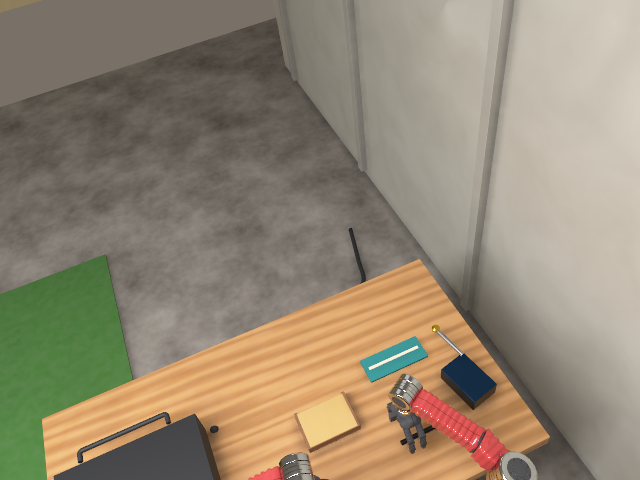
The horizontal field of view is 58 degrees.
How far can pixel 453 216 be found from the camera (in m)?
2.681

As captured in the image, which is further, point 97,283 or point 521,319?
point 97,283

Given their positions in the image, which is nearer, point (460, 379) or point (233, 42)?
point (460, 379)

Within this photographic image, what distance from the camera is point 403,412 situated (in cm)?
157.5

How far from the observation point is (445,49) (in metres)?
2.169

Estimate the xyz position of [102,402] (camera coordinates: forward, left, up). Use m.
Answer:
(2.019, 0.767, -0.573)

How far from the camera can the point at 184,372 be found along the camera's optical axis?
2.058 meters

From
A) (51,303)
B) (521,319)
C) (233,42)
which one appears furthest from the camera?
(233,42)

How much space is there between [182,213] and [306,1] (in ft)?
5.029

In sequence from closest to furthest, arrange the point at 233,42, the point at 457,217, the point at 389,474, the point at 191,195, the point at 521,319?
the point at 389,474 → the point at 521,319 → the point at 457,217 → the point at 191,195 → the point at 233,42

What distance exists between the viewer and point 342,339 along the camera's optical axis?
2067mm

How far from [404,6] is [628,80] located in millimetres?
1177

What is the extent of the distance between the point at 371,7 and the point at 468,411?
6.033 ft

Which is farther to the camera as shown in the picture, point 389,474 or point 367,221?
point 367,221

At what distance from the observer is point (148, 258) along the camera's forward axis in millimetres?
3456

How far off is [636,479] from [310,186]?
7.752 ft

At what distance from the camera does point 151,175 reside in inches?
156.15

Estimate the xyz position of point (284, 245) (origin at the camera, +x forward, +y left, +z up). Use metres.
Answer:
(3.391, 0.210, -0.033)

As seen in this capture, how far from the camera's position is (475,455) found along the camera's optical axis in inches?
57.53

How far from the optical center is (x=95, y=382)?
2917 millimetres

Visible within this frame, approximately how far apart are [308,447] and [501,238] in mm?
1143

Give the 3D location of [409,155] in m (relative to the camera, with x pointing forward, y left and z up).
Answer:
(2.905, -0.454, 0.429)

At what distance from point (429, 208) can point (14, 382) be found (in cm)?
232.9
